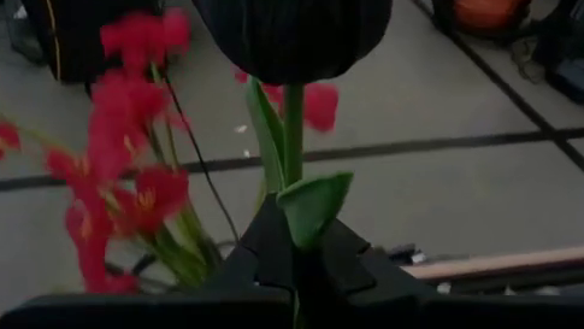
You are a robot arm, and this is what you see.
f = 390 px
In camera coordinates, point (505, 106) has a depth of 212 cm.
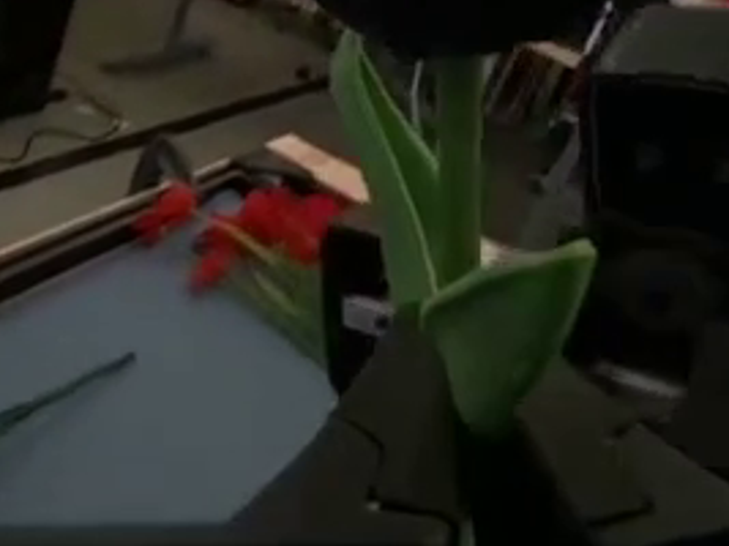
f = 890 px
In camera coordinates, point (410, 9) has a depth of 8 cm.
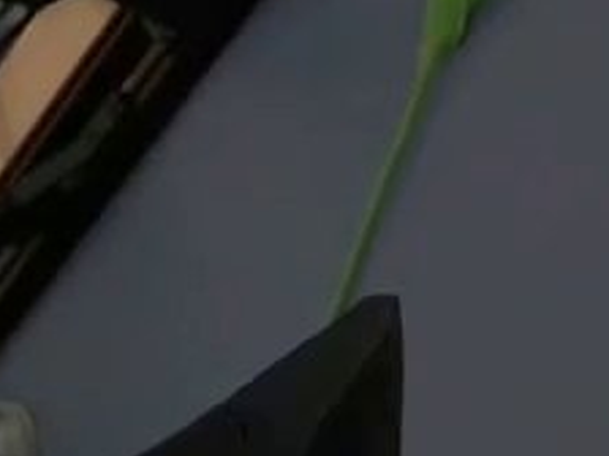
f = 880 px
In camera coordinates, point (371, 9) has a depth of 40 cm.
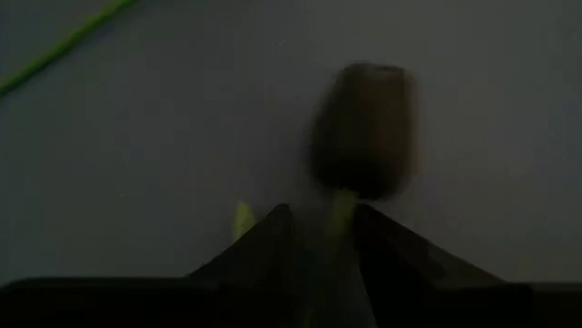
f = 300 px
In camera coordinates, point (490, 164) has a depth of 11 cm.
